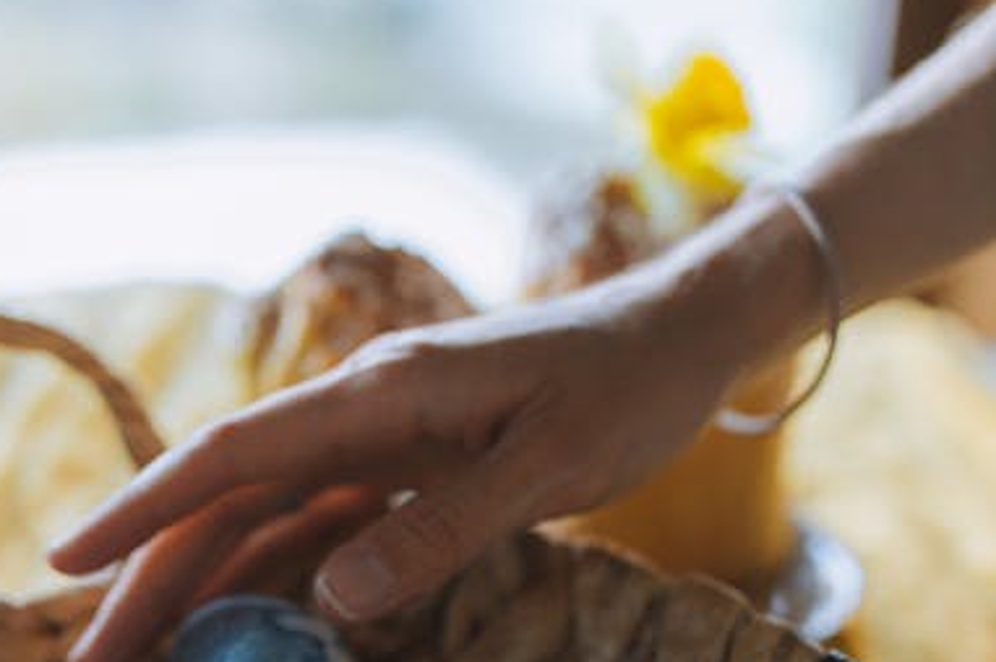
Taking 100 cm as the threshold, is the gold bracelet beyond it from the camera?
A: Yes
B: No
B
Please estimate how far the spot at pixel (x=246, y=559) lies from the gold bracelet at (x=830, y=319).
A: 31.2 cm
B: 62.5 cm
C: 15.5 cm
C
Say the depth of the spot at pixel (x=950, y=209).
A: 69.4 cm
B: 14.4 cm
C: 152.7 cm
D: 31.6 cm
A
Check which of the spot at pixel (x=666, y=215) and the spot at pixel (x=507, y=624) is farther from the camera.
A: the spot at pixel (x=666, y=215)
B: the spot at pixel (x=507, y=624)
A
